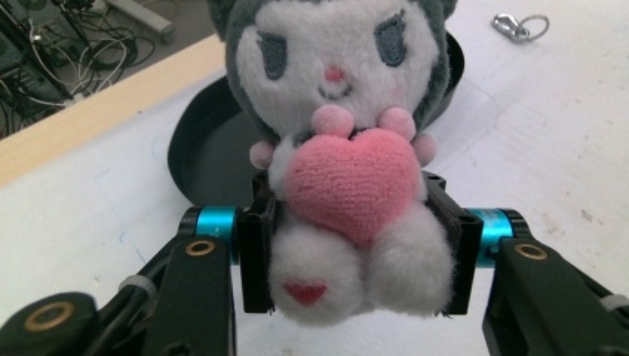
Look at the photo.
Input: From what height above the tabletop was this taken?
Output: around 236mm
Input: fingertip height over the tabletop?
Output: around 135mm
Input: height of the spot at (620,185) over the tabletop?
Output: around 0mm
